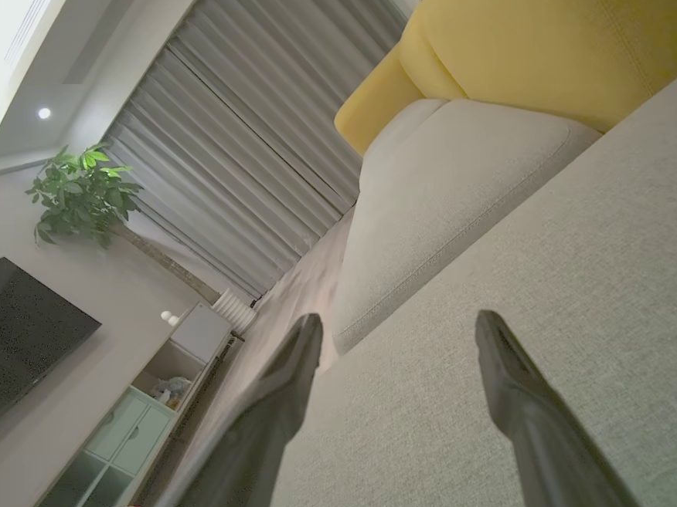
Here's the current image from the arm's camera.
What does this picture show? It shows a tilted view of a living room, seen over a light grey and yellow sofa with two dark gripper fingers in front.
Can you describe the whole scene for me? A tilted camera looks across the pale seat of a sofa with yellow back cushions, with two dark gripper fingers in the foreground. Long grey curtains hang behind it, and a tall leafy plant stands in a white pot near the wall. On the left are a dark wall-mounted screen and a low cabinet with pale green drawers and open shelves.
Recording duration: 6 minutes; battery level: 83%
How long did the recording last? 6 minutes
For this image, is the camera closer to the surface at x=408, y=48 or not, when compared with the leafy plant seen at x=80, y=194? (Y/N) Y
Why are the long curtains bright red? They aren't red; they're grey.
